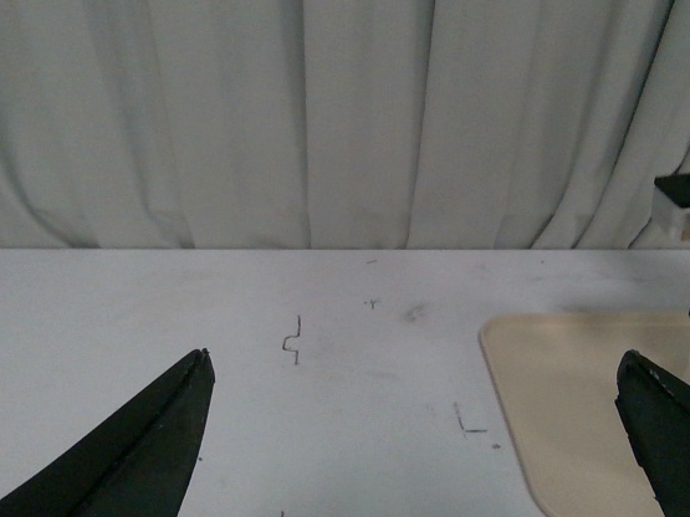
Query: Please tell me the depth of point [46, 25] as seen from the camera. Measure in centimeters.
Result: 45.3 cm
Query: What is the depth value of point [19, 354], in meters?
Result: 0.474 m
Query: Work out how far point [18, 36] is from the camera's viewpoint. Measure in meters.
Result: 0.467 m
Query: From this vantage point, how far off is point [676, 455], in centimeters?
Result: 8.2 cm
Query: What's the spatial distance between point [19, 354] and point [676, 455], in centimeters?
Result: 53.6 cm
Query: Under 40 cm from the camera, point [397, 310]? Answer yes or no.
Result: No
